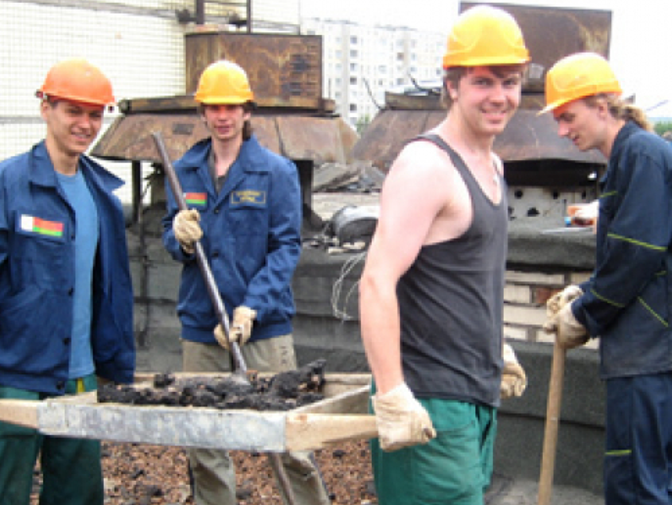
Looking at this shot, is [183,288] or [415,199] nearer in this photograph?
[415,199]

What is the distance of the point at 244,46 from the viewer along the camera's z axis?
8.26 metres

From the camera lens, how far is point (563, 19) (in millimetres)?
7282

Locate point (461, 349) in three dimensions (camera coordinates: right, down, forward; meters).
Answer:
(0.37, 0.29, 3.15)

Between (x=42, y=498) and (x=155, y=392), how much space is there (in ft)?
2.75

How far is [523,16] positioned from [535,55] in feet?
0.91

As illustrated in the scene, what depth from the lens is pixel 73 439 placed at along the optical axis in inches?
165

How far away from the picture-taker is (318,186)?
1686 cm

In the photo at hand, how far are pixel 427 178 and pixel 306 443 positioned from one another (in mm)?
843

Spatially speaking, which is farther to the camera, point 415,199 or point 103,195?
point 103,195

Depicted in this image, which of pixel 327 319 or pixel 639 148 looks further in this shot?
pixel 327 319

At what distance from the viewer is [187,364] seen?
5156mm

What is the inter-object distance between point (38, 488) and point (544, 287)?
295cm

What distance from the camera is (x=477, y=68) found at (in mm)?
3129

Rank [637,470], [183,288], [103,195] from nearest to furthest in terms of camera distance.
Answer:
[637,470] → [103,195] → [183,288]

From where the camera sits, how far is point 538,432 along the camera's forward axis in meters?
5.25

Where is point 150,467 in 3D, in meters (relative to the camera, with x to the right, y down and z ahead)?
(-1.08, 1.26, 6.31)

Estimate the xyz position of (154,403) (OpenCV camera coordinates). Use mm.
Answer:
(-614, 511, 3666)

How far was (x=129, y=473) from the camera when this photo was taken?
20.4 feet

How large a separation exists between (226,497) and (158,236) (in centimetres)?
361

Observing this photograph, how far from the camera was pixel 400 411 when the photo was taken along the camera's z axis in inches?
116

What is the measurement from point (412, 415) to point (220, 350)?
90.2 inches

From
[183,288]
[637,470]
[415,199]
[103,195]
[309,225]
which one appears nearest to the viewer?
[415,199]
